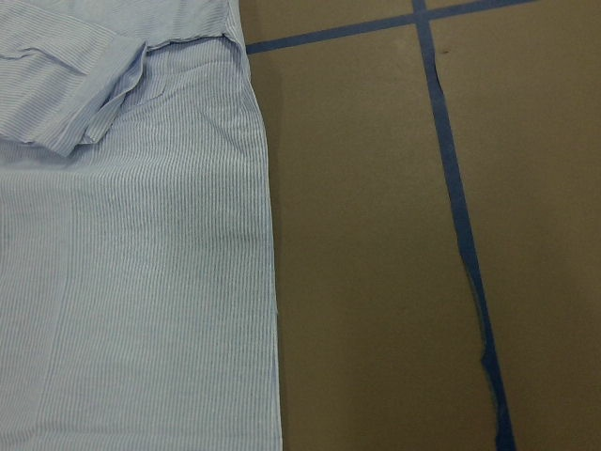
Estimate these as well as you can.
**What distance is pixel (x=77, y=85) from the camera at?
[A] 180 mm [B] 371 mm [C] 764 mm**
B

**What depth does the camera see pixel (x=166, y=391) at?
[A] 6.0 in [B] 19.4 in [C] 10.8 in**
C

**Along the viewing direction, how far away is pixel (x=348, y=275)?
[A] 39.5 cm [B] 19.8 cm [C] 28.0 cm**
C

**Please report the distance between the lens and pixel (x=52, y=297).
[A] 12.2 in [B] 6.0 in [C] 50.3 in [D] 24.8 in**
A

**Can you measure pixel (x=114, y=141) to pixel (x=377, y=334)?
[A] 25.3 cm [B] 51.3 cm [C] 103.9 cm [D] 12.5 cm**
A

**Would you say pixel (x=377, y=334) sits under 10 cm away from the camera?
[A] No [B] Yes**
A

